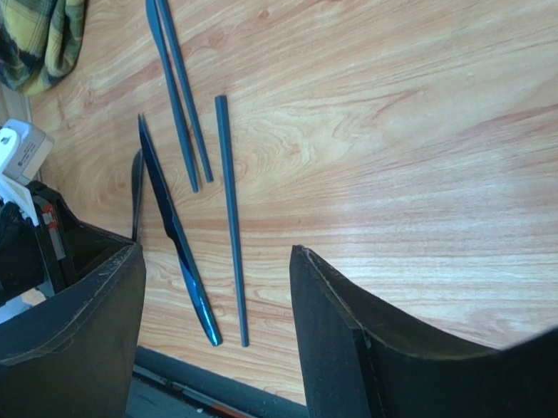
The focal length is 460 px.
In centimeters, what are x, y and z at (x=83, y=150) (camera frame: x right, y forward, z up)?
(-23.2, 51.7, 6.9)

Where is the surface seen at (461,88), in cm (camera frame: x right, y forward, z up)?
(8.2, 22.0, 5.5)

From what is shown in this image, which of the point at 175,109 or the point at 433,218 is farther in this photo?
the point at 175,109

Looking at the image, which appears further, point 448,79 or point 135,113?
point 135,113

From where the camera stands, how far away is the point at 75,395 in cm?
7.6

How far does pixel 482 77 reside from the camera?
0.699ft

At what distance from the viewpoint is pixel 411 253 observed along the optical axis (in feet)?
0.815

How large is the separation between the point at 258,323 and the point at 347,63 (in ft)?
0.628

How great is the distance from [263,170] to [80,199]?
328mm

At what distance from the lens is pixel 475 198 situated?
223 millimetres

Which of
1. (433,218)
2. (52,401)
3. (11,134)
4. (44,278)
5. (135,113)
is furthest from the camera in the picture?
(135,113)

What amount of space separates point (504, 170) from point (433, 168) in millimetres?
32

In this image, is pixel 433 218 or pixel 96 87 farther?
pixel 96 87

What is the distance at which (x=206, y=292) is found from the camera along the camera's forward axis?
0.380 metres

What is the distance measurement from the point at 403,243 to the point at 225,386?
22.7 centimetres

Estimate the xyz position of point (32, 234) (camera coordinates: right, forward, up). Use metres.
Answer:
(-0.194, 0.339, -0.020)

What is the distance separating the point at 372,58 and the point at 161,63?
0.206 m

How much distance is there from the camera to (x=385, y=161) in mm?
251

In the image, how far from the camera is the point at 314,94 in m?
0.277

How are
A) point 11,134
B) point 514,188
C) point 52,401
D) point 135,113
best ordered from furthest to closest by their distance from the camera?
1. point 135,113
2. point 11,134
3. point 514,188
4. point 52,401

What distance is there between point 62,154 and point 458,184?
50.2 cm

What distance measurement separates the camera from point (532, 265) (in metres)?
0.211

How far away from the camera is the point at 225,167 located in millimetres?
333
